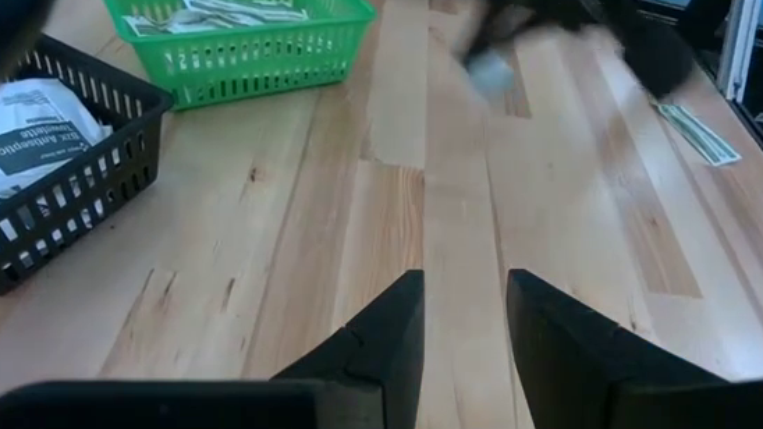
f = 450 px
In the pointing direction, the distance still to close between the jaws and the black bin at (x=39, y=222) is 73 mm.
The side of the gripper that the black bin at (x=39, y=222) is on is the left.
